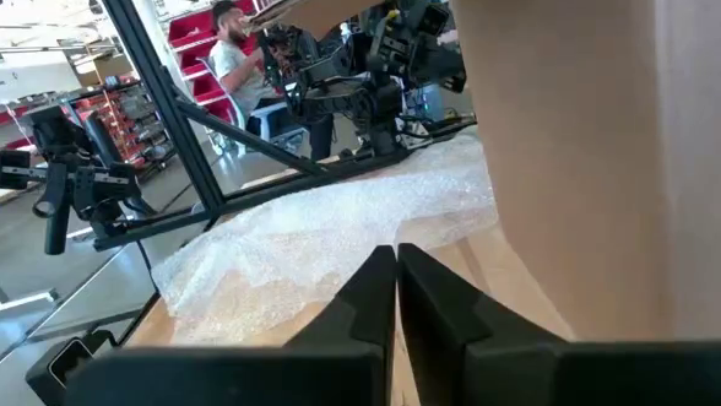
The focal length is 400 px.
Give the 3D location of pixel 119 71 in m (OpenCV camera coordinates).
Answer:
(-2.605, -1.418, 4.250)

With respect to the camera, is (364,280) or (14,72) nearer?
(364,280)

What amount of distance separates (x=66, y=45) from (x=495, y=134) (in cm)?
510.9

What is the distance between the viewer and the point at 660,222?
0.505 ft

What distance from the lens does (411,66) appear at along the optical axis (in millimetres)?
559

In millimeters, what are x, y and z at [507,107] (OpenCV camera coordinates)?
(107, -70, 291)

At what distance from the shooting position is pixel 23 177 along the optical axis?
70.1 cm

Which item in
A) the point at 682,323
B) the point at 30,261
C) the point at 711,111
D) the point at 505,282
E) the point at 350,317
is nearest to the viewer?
the point at 350,317

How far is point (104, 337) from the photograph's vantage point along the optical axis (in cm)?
44.6

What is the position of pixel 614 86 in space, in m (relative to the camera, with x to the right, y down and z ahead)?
(0.100, -0.046, 0.156)

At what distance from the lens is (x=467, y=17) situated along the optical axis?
32.5 centimetres

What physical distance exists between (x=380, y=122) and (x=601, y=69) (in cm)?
58.1

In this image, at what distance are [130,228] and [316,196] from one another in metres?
0.42

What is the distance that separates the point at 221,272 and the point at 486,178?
0.40 m

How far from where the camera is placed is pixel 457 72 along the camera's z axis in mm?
612

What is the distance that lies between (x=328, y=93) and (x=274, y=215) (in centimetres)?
27.2

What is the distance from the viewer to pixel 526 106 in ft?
0.83

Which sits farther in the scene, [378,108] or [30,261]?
[30,261]

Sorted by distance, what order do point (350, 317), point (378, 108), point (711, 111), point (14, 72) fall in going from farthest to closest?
1. point (14, 72)
2. point (378, 108)
3. point (711, 111)
4. point (350, 317)

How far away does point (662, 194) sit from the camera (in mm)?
147

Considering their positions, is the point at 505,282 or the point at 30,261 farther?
the point at 30,261

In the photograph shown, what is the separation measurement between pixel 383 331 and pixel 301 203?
2.132ft

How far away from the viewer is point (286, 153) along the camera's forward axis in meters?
0.74
